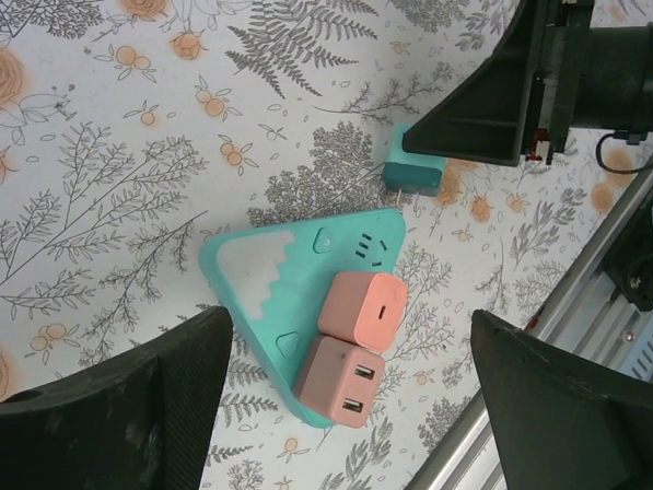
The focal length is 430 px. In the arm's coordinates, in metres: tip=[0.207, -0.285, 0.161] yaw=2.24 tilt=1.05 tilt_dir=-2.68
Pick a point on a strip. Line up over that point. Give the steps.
Strip: at (372, 246)
Where the gripper would land: (286, 320)
Error right in the picture ≈ 0.058 m
Error up in the picture ≈ 0.048 m
Picture right, in the arm's axes = (cos(yaw), sin(yaw)) = (cos(2.24), sin(2.24)) = (-0.620, 0.784)
Picture up, in the arm's axes = (-sin(yaw), cos(yaw)) = (-0.784, -0.620)
Move = error right * picture right + error up * picture up = 0.058 * (-0.620, 0.784) + 0.048 * (-0.784, -0.620) = (-0.074, 0.016) m
Goal = tip + move = (0.207, -0.285) + (-0.074, 0.016) = (0.133, -0.269) m
Length of the move = sqrt((-0.074)^2 + 0.016^2) = 0.076 m
Already lined up (within 0.02 m)? 0.076 >= 0.02, so no
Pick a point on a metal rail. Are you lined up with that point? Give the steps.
Metal rail: at (640, 318)
Where the gripper would land: (286, 320)
Error right in the picture ≈ 0.353 m
Error up in the picture ≈ 0.004 m
Picture right, in the arm's axes = (cos(yaw), sin(yaw)) = (cos(2.24), sin(2.24)) = (-0.620, 0.784)
Picture up, in the arm's axes = (-sin(yaw), cos(yaw)) = (-0.784, -0.620)
Move = error right * picture right + error up * picture up = 0.353 * (-0.620, 0.784) + 0.004 * (-0.784, -0.620) = (-0.222, 0.274) m
Goal = tip + move = (0.207, -0.285) + (-0.222, 0.274) = (-0.015, -0.011) m
Length of the move = sqrt((-0.222)^2 + 0.274^2) = 0.353 m
Lined up (within 0.02 m)? 0.353 >= 0.02, so no
